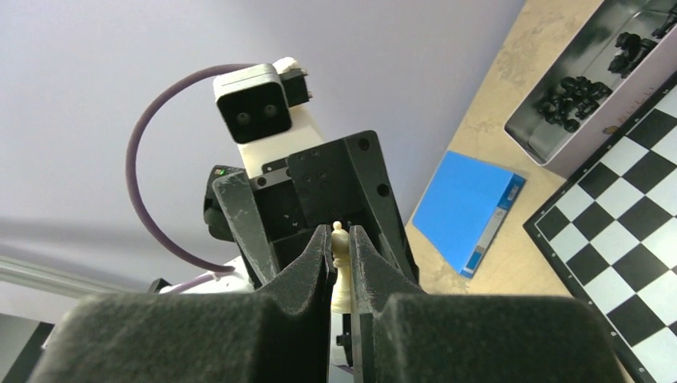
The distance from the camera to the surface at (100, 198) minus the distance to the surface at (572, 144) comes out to 0.27m.
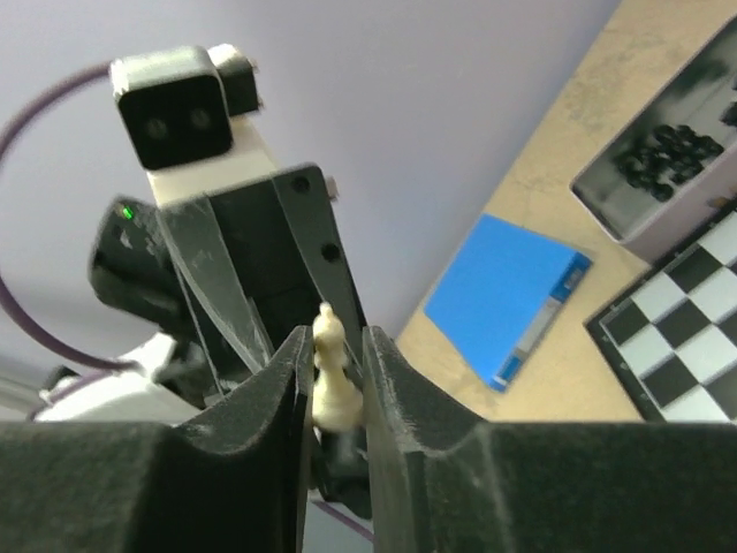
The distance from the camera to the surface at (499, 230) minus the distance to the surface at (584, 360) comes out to 0.18m.
